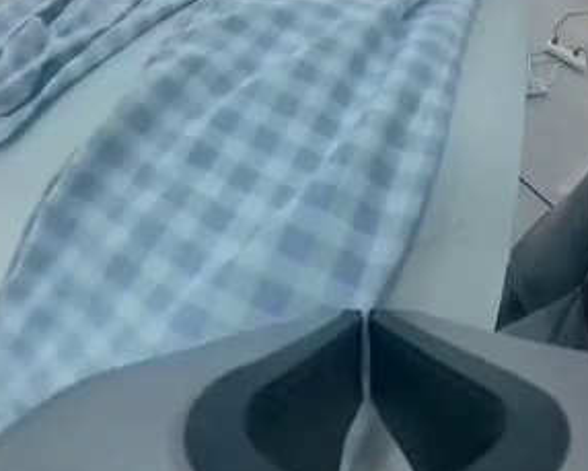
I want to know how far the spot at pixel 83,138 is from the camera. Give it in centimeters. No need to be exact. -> 16 cm
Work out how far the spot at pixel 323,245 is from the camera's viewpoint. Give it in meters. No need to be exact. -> 0.13 m
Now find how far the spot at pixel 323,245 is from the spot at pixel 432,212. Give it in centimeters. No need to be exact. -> 5 cm
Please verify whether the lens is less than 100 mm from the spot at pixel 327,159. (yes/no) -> no
